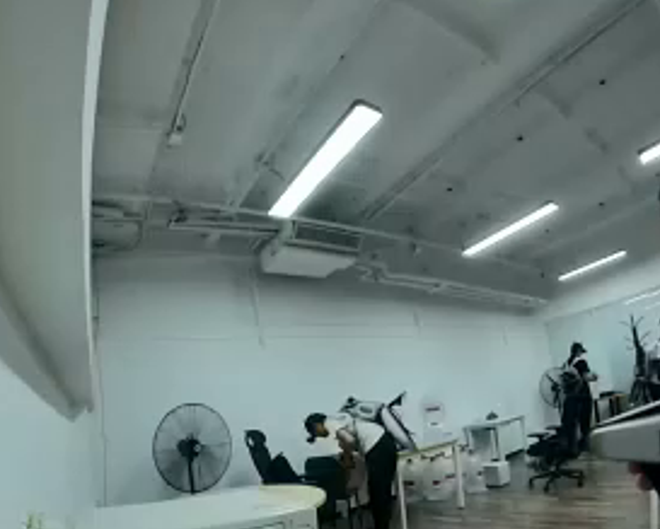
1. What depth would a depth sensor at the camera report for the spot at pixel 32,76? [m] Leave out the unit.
0.26
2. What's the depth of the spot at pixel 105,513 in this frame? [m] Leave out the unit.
0.50
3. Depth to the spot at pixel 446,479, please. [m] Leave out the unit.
3.71
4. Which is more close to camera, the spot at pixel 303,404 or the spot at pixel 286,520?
spot at pixel 286,520
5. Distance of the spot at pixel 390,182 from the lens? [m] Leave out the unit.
3.74
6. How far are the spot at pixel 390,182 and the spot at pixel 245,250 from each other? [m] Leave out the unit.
1.67
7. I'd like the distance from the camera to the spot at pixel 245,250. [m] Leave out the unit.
4.07
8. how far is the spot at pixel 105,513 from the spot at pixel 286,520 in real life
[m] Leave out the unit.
0.37
